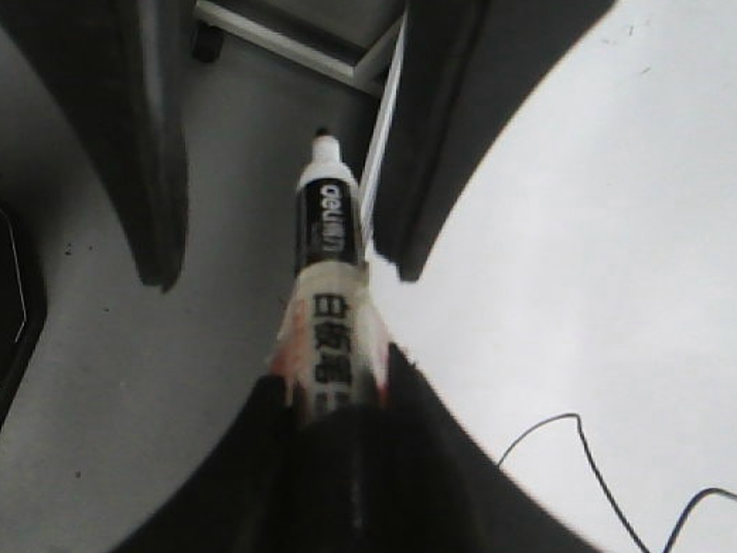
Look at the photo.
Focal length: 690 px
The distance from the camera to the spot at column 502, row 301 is 15.6 inches.
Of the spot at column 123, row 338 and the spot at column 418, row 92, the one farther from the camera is the spot at column 123, row 338.
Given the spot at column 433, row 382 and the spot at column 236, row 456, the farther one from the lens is the spot at column 433, row 382.
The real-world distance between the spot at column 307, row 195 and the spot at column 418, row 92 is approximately 1.9 inches.
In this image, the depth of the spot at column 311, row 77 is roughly 48.4 inches.
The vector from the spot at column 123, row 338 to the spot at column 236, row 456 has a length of 40.7 inches.
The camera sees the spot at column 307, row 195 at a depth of 6.0 inches.
